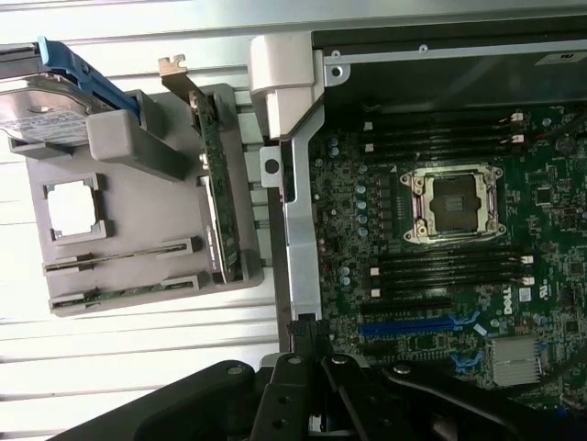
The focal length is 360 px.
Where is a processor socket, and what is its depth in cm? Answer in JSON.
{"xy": [453, 197], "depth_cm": 35.3}
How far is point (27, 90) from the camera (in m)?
0.224
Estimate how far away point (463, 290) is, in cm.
35.8
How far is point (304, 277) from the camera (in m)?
0.204
